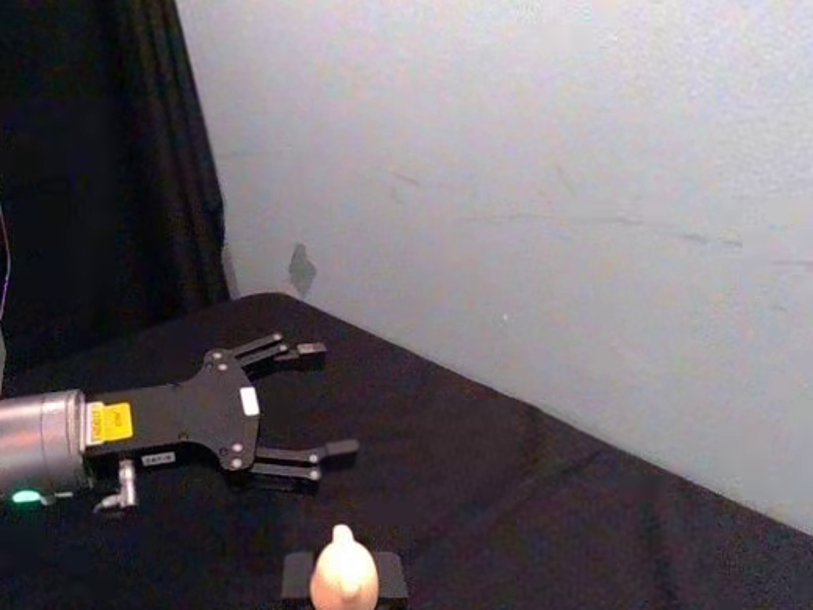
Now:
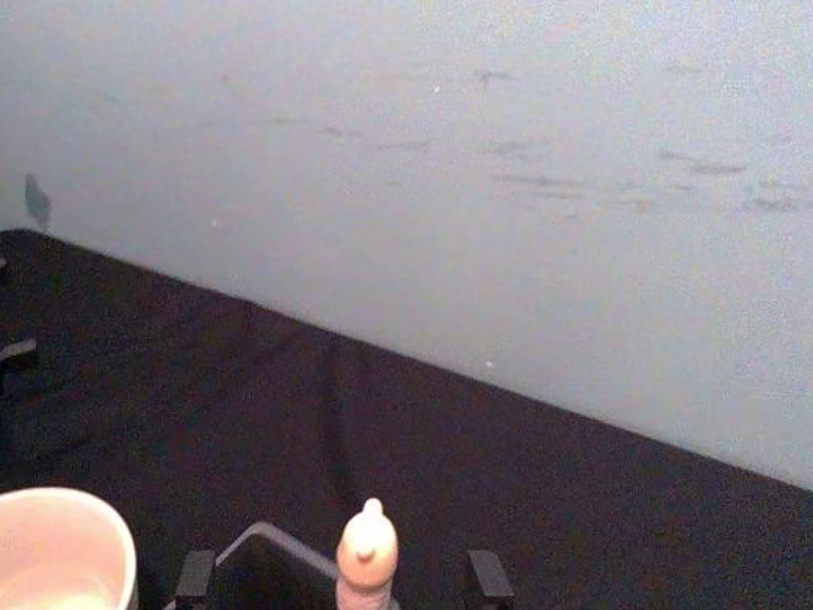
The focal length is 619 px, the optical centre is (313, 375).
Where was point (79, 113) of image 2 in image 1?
[369, 192]
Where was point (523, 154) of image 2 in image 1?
out of view
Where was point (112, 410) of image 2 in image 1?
[386, 511]
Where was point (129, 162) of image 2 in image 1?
[414, 244]
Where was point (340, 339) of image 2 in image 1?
[653, 470]
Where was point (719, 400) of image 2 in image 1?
out of view
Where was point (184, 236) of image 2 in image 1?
[461, 324]
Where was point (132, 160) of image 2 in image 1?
[418, 242]
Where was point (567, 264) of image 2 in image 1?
out of view
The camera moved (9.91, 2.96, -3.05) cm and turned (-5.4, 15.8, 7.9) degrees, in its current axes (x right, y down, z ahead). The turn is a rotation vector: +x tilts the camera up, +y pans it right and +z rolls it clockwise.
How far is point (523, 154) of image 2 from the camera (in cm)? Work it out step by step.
Match in image 1: out of view, so can't triangulate
Depth ≈ 37.8 cm
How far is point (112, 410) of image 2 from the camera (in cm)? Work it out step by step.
Match in image 1: (386, 511)
Lens distortion: small
Corrected for the turn = (386, 511) rotated by (5.4, -15.8, -7.9) degrees = (229, 452)
Parallax in x = 229 − 112 = 117 px
Pixels from centre = 229 − 313 = -84 px
Depth = (focal length × move right − pixels from centre × move ahead) ÷ parallax = (619 × 9.91 − (-84) × (-3.05)) ÷ 117 = (6134.29 − 256.2) ÷ 117 = 5878.09 ÷ 117 = 50.2 cm
